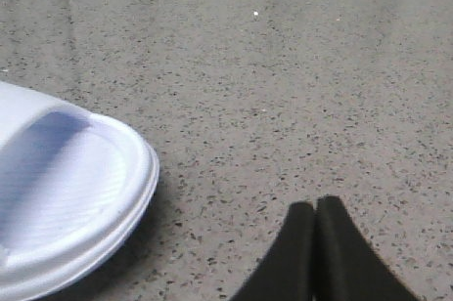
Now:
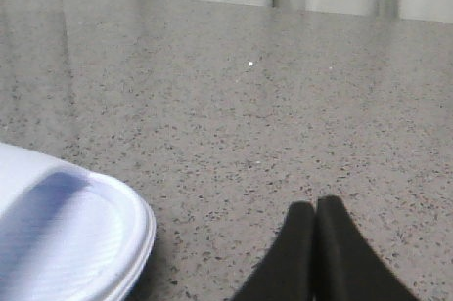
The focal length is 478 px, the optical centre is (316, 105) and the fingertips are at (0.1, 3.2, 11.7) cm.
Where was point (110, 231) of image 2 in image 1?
[112, 172]
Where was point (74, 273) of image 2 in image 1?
[75, 211]
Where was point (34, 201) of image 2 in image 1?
[34, 141]
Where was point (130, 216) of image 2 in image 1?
[133, 159]
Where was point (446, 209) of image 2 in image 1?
out of view
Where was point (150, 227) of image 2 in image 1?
[153, 170]
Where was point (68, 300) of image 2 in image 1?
[69, 237]
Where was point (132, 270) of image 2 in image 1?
[134, 210]
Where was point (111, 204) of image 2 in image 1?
[113, 146]
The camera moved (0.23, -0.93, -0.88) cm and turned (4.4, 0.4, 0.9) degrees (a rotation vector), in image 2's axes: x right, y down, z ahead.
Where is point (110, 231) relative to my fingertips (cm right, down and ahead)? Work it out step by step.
In image 1: (112, 172)
Lens distortion: small
Without the rotation = (112, 172) rotated by (-4.4, -0.4, -0.9) degrees = (107, 213)
Shift in y = 213 - 231 = -18 px
Pixels from centre = 213 - 105 = 108 px
Depth = (focal length * move down - pixels from centre * move ahead) / shift = (478 * (-0.93) - 108 * (-0.88)) / (-18) = (-444.54 - (-95.04)) / (-18) = -349.5 / (-18) = 19.4 cm
Right of the camera = (x - centre x) * depth / focal length = (110 - 316) * 19.4 / 478 = -8.4 cm
Down from the camera = (y - centre y) * depth / focal length = (231 - 105) * 19.4 / 478 = 5.1 cm
From the fingertips = (right, down, depth) - fingertips = (-8.4, 5.1, 19.4) - (0.1, 3.2, 11.7) = (-8.5, 1.9, 7.7) cm
Would the fingertips close on that exact spot? no
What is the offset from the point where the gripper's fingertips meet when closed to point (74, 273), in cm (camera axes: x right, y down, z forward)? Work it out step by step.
In image 1: (75, 211)
Lens distortion: small
Without the rotation = (75, 211) rotated by (-4.4, -0.4, -0.9) degrees = (68, 255)
Shift in y = 255 - 273 = -18 px
Pixels from centre = 255 - 105 = 150 px
Depth = (focal length * move down - pixels from centre * move ahead) / shift = (478 * (-0.93) - 150 * (-0.88)) / (-18) = (-444.54 - (-132)) / (-18) = -312.54 / (-18) = 17.4 cm
Right of the camera: about -8.7 cm
Down from the camera: about 6.0 cm
From the fingertips = (right, down, depth) - fingertips = (-8.7, 6.0, 17.4) - (0.1, 3.2, 11.7) = (-8.8, 2.8, 5.7) cm
Would the fingertips close on that exact spot? no
